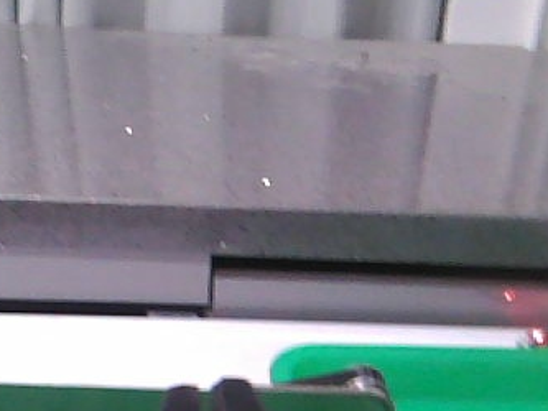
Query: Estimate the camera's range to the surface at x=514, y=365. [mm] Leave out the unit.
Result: 538
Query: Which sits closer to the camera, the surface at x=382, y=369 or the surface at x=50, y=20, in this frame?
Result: surface at x=382, y=369
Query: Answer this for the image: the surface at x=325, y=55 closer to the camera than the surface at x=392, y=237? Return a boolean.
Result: False
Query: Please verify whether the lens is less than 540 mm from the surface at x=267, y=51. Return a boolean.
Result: False
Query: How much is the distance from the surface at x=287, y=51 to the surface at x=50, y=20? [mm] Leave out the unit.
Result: 325
